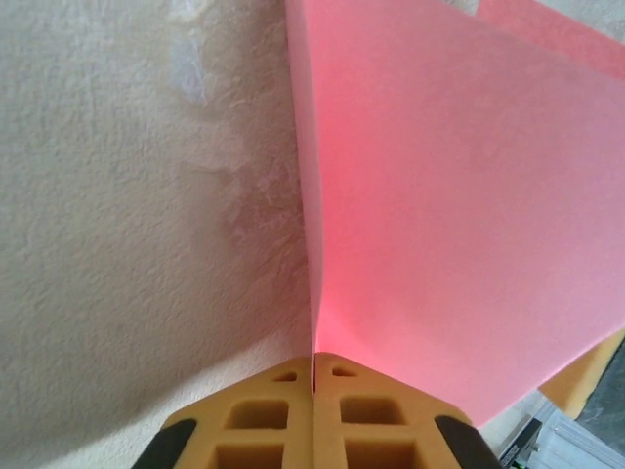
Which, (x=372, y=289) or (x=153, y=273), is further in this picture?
(x=372, y=289)

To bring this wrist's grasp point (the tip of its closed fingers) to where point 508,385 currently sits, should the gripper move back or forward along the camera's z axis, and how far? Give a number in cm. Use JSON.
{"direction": "forward", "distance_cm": 2.0}

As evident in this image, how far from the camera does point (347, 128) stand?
8.9cm

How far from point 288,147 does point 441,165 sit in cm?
4.0

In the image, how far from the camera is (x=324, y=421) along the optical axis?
6.2cm

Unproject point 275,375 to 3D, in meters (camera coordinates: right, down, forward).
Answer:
(-0.007, 0.030, 0.080)

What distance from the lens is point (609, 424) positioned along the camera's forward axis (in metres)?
0.110

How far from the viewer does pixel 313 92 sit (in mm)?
84

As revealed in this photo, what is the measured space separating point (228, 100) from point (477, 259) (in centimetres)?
7.8

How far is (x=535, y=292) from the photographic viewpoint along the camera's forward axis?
109 mm

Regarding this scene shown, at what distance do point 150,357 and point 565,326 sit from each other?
0.363 feet

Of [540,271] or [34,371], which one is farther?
[540,271]

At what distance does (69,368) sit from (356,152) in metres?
0.076

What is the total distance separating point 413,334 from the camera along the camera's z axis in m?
0.111

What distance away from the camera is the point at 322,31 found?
81 millimetres

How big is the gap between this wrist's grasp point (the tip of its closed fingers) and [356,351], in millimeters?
22

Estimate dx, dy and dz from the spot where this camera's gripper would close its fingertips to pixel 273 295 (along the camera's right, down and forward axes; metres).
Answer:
(-0.010, -0.017, 0.008)

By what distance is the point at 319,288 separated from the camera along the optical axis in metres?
0.104

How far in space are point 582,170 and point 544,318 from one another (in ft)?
0.141

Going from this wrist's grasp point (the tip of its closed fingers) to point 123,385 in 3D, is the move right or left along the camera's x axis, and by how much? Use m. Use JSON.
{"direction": "left", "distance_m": 0.040}

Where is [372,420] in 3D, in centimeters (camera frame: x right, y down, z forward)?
(1.2, 3.6, 7.3)

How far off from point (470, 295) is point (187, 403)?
0.269 feet

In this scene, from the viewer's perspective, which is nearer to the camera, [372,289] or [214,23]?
[214,23]

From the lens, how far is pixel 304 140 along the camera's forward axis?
0.293ft

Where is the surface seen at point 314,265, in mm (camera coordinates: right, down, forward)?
(2, 9, 103)
